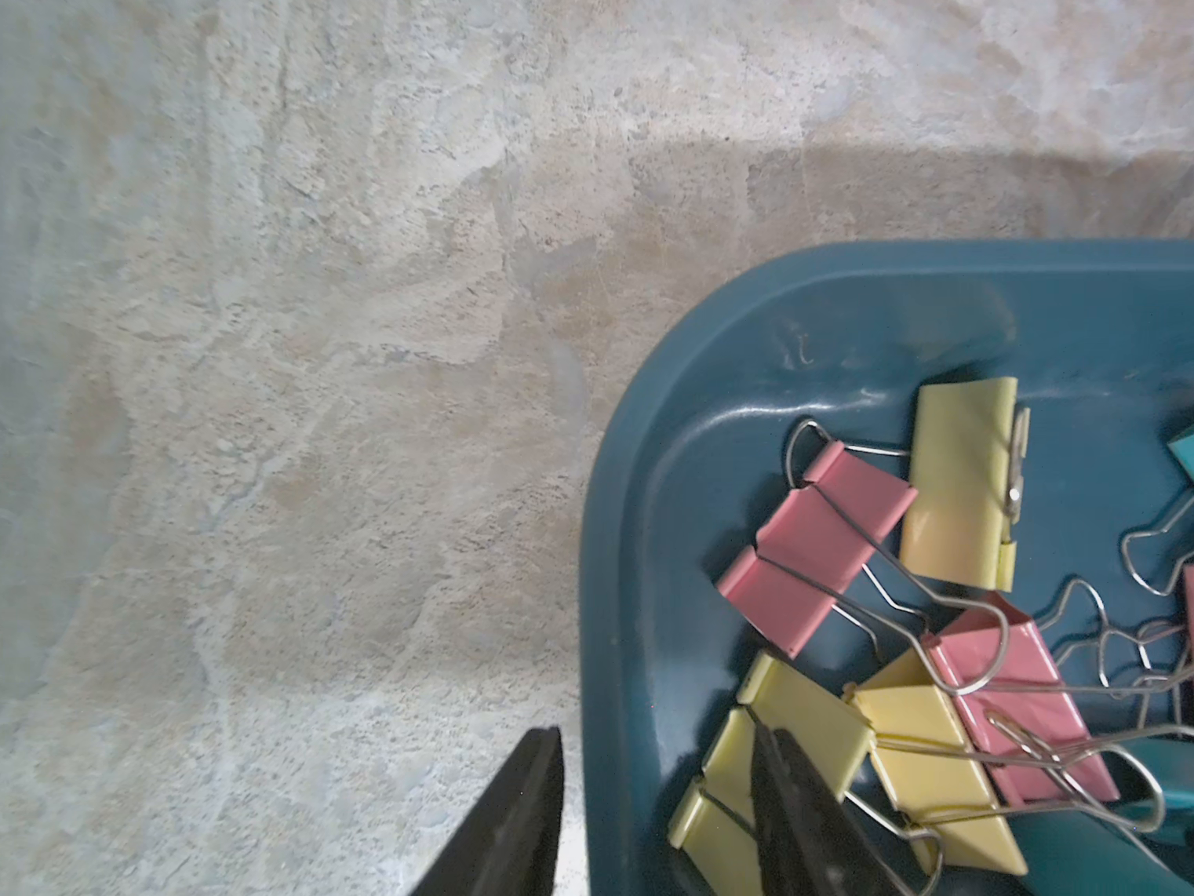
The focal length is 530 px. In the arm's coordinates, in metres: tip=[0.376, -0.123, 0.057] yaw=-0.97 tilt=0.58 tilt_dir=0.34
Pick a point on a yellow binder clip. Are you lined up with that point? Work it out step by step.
Yellow binder clip: pixel (973, 420)
Where the gripper would land: (645, 658)
Offset right in the image ≈ 0.079 m
Offset up in the image ≈ 0.056 m
Image right, in the arm's axes = (cos(yaw), sin(yaw)) = (cos(-0.97), sin(-0.97)) = (0.565, -0.825)
Image up, in the arm's axes = (-sin(yaw), cos(yaw)) = (0.825, 0.565)
Move = offset right × image right + offset up × image up = 0.079 × (0.565, -0.825) + 0.056 × (0.825, 0.565) = (0.091, -0.034) m
New position = tip + move = (0.376, -0.123) + (0.091, -0.034) = (0.467, -0.157) m
Length of the move = √(0.091² + (-0.034)²) = 0.097 m
Lined up (within 0.02 m)? 0.097 ≥ 0.02, so no
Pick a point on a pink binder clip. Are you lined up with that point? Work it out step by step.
Pink binder clip: pixel (805, 537)
Where the gripper would land: (645, 658)
Offset right in the image ≈ 0.039 m
Offset up in the image ≈ 0.028 m
Image right, in the arm's axes = (cos(yaw), sin(yaw)) = (cos(-0.97), sin(-0.97)) = (0.565, -0.825)
Image up, in the arm's axes = (-sin(yaw), cos(yaw)) = (0.825, 0.565)
Move = offset right × image right + offset up × image up = 0.039 × (0.565, -0.825) + 0.028 × (0.825, 0.565) = (0.045, -0.016) m
New position = tip + move = (0.376, -0.123) + (0.045, -0.016) = (0.421, -0.139) m
Length of the move = √(0.045² + (-0.016)²) = 0.048 m
Lined up (within 0.02 m)? 0.048 ≥ 0.02, so no
